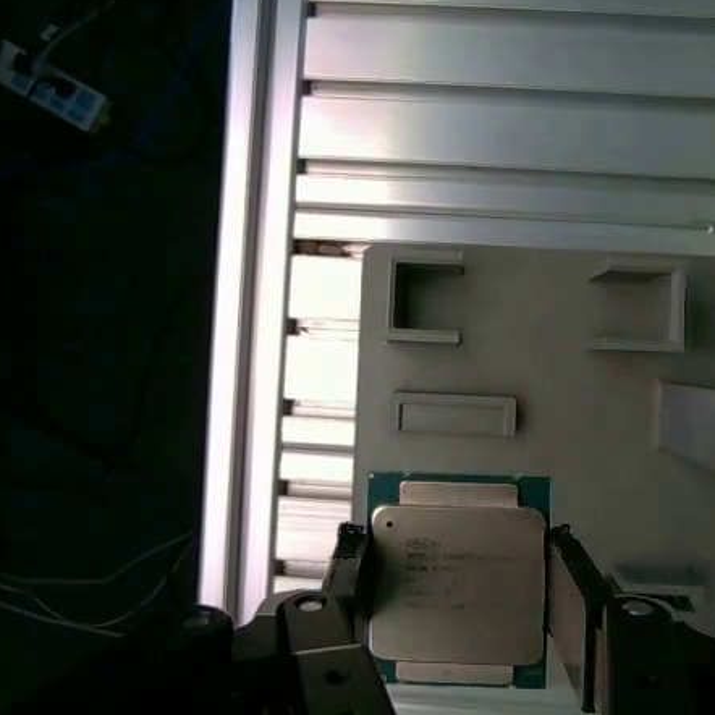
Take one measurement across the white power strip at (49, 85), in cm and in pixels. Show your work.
True size: about 7.4 cm
Edges: (38, 106), (58, 71)
Size in the image = sqrt((58 - 38)^2 + (106 - 71)^2) = 40 px
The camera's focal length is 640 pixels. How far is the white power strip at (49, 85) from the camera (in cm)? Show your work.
Distance = focal length * true size / size in the image = 640 * 7.4 / 40 = 118.4 cm
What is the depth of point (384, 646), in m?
0.153
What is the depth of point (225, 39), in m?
1.176
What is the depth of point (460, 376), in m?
0.307
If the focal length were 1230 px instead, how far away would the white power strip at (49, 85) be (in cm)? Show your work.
Distance = focal length * true size / size in the image = 1230 * 7.4 / 40 = 227.6 cm
